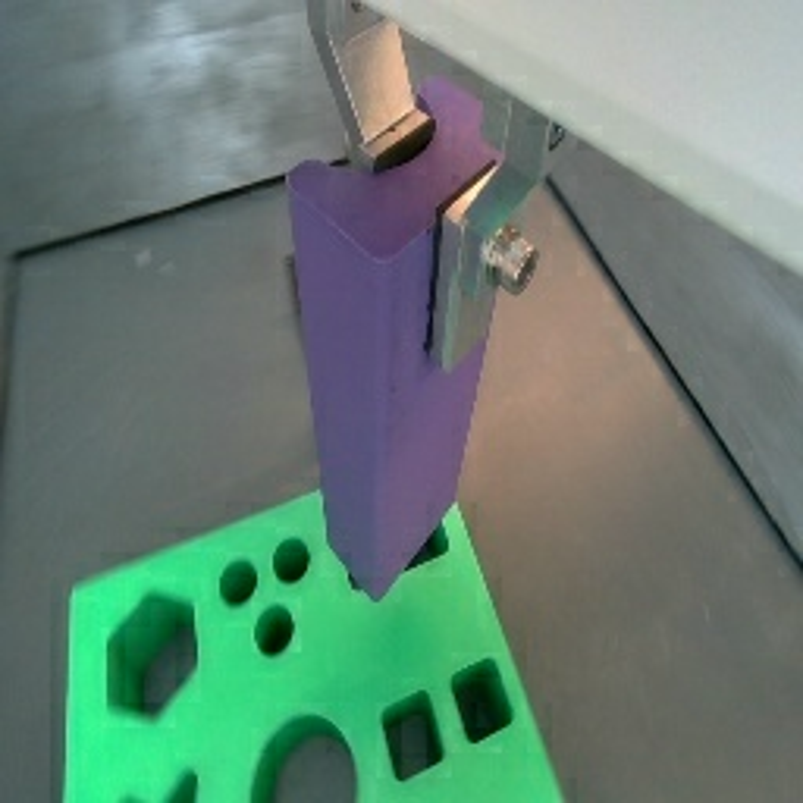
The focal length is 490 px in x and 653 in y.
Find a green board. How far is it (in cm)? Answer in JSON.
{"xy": [440, 713], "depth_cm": 25.4}
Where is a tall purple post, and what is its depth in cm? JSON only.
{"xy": [390, 428], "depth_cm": 15.0}
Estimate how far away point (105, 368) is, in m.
0.417
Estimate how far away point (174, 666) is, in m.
0.306
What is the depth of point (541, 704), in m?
0.302
